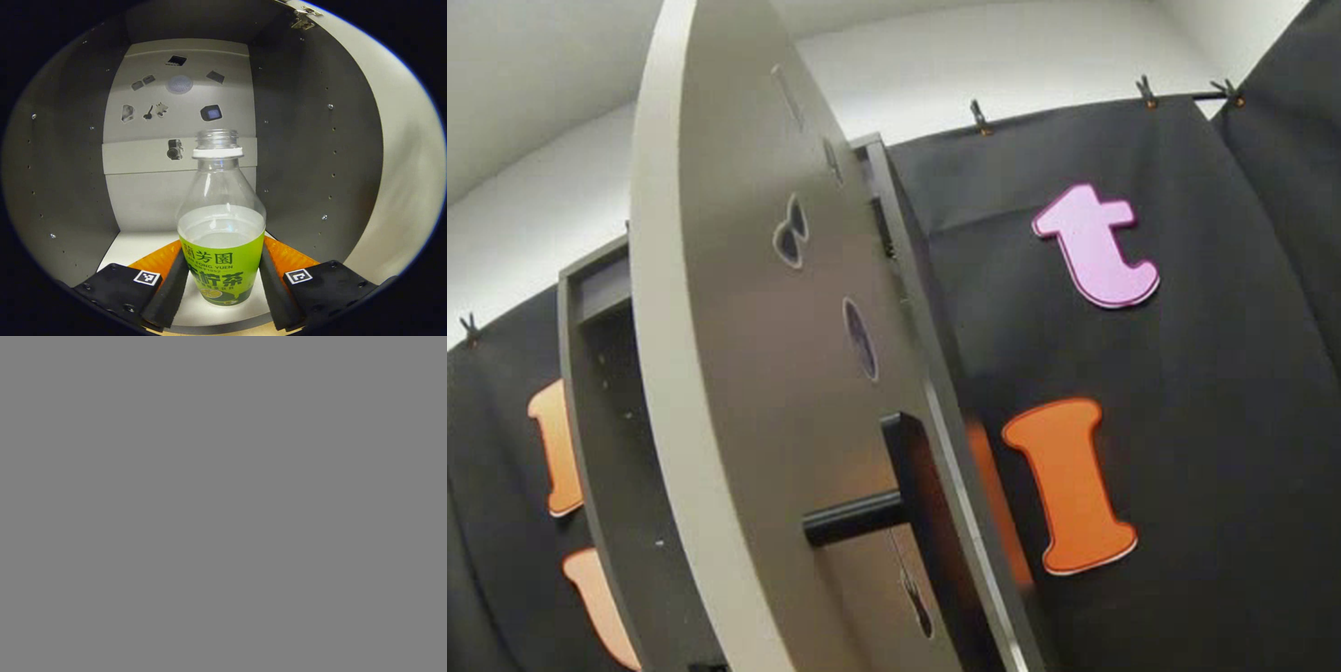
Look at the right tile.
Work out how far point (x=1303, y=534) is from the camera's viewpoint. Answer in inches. 24.2 in
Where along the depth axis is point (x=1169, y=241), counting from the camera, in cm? 83.4 cm
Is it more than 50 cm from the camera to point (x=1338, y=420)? Yes
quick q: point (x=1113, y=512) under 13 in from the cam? No
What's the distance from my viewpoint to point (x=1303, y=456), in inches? 25.9 in
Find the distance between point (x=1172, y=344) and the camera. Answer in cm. 76.4 cm
